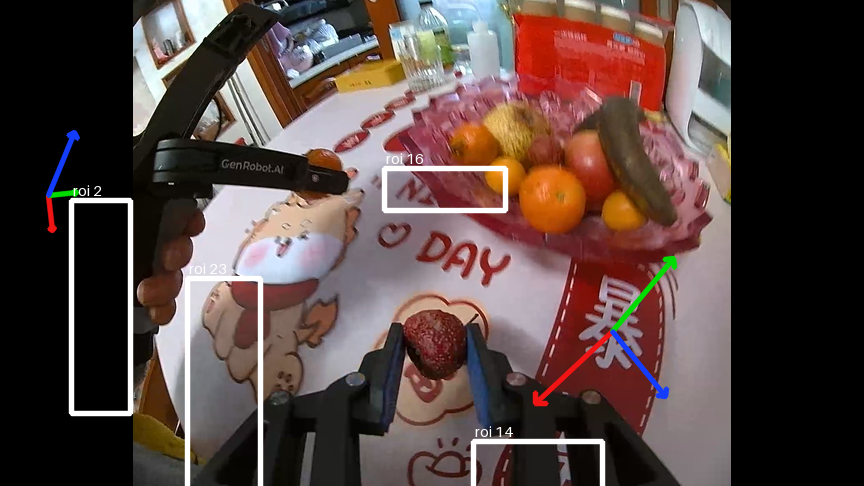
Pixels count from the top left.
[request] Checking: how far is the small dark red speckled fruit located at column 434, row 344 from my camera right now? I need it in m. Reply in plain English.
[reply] 0.104 metres or so.
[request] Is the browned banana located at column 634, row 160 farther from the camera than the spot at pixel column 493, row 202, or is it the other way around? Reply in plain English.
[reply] The farther one is the spot at pixel column 493, row 202.
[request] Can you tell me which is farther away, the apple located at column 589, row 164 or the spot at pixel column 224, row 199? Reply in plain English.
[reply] The spot at pixel column 224, row 199 is the more distant one.
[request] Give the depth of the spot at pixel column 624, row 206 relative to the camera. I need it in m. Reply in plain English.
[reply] 0.140 metres or so.
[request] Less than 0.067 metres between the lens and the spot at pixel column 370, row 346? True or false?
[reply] false
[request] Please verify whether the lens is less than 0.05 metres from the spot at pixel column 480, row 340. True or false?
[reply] false
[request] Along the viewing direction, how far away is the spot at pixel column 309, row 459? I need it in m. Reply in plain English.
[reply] About 0.117 metres from the camera.
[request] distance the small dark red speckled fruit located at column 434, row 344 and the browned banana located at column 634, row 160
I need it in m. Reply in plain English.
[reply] About 0.163 metres, straight-line.
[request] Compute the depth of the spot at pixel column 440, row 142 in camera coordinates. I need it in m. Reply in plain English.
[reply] I'd estimate 0.216 metres.
